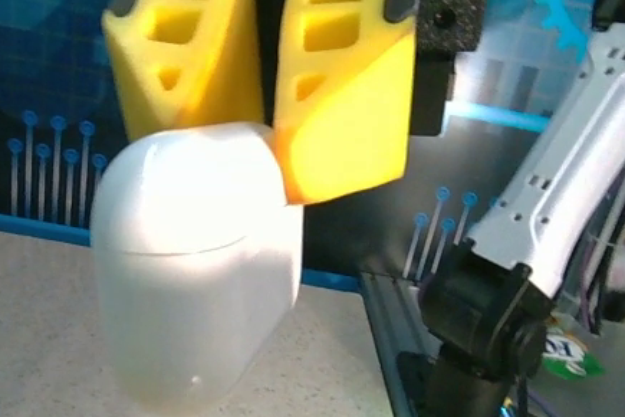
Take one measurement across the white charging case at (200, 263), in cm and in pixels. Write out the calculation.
True span ≈ 3.9 cm
Opposite edges: (184, 129), (218, 402)
Apparent span = √((218 − 184)² + (402 − 129)²) = 275 px
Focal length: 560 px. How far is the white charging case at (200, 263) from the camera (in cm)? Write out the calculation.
Depth = focal length × true span ÷ apparent span = 560 × 3.9 ÷ 275 = 7.9 cm
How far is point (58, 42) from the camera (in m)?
0.672
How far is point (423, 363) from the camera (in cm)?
55.1
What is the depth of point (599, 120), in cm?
38.8
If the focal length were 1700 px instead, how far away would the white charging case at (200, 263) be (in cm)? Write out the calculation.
Depth = focal length × true span ÷ apparent span = 1700 × 3.9 ÷ 275 = 24.1 cm
